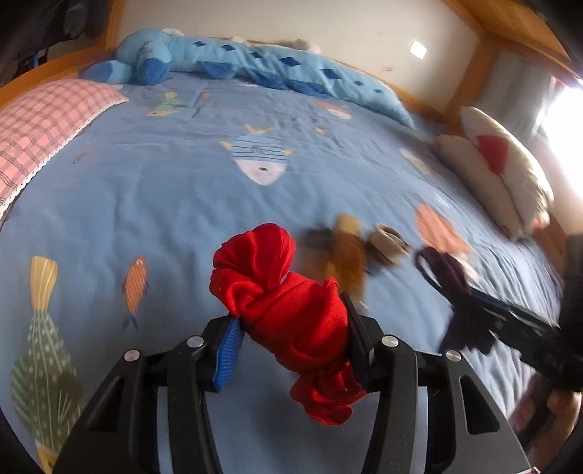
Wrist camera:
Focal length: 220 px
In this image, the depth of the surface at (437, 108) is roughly 1.05 meters.
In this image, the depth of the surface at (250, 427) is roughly 0.11 meters.
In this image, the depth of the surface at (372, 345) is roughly 0.08 meters.
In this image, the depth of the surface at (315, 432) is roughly 0.11 meters.
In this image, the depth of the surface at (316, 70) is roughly 0.70 meters.
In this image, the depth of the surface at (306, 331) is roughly 0.09 meters.
